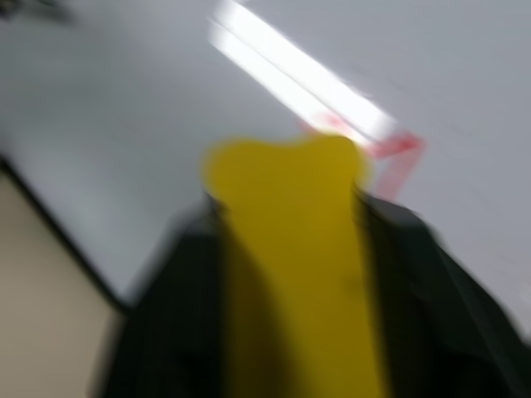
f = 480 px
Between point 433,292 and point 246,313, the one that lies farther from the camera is point 246,313.
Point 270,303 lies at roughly 9.0 centimetres from the camera.
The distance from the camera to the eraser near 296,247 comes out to 9.4 centimetres.
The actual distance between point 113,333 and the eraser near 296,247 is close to 4.0 centimetres.
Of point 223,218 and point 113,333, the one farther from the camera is point 223,218.
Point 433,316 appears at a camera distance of 6.7 centimetres.
